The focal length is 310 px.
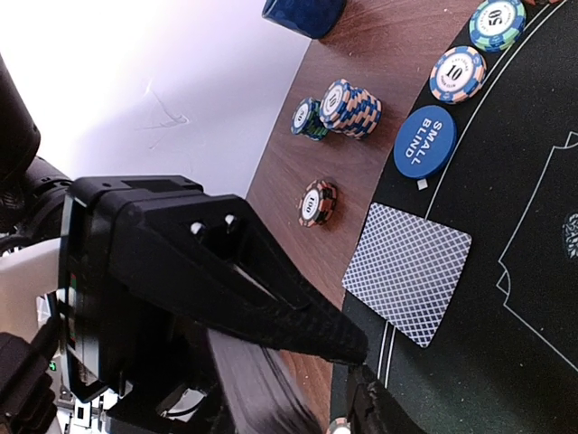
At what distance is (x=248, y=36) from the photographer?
1.414 ft

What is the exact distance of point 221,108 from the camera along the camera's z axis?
47.7 cm

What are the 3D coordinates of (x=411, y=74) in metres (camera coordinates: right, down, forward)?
(0.088, -0.105, 0.202)

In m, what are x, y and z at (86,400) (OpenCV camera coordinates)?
(-0.092, 0.082, 0.097)

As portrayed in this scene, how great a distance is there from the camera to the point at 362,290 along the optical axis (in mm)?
192

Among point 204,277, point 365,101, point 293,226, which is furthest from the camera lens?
point 293,226

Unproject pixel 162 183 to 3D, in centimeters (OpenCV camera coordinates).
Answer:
(-5.2, -1.2, 11.3)

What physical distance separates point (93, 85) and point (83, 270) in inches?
18.69

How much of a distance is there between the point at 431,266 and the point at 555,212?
72 mm

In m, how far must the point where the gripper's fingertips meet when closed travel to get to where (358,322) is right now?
0.107

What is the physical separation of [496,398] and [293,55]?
1.659 feet

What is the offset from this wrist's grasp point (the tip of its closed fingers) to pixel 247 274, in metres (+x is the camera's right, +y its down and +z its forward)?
(-0.020, -0.031, 0.024)

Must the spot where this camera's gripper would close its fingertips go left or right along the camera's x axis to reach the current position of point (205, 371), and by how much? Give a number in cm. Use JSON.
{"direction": "left", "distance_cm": 4.4}

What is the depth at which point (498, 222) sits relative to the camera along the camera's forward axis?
0.396ft

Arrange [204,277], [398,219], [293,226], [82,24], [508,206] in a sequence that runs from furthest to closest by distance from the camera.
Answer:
[82,24]
[293,226]
[398,219]
[508,206]
[204,277]

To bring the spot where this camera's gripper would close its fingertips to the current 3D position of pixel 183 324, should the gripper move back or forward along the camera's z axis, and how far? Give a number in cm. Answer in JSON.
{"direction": "forward", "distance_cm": 4.2}

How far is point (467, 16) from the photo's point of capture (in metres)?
0.157

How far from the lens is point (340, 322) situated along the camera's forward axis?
0.094 meters

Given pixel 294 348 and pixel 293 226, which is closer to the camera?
pixel 294 348

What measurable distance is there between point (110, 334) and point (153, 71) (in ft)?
1.508

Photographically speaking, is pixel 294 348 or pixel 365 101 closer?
pixel 294 348

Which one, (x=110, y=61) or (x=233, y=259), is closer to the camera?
(x=233, y=259)

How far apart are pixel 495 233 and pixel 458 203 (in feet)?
0.094

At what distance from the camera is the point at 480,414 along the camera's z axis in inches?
3.86

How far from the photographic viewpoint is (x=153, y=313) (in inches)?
4.49

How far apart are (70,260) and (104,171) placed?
1.593 ft

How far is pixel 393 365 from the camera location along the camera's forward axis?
6.02 inches
